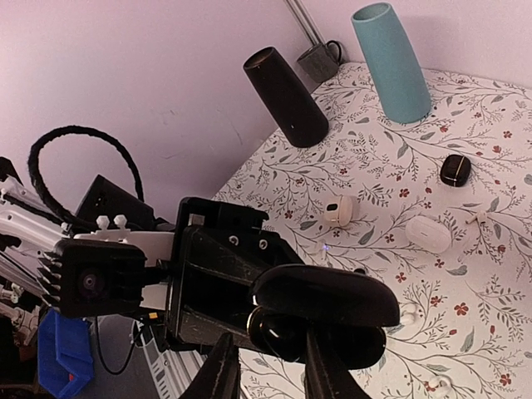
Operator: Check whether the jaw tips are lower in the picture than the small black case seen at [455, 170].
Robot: yes
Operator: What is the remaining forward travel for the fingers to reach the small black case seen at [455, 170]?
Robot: 26.6 cm
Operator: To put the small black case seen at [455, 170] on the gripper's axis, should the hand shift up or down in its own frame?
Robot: down
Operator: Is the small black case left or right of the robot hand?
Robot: right
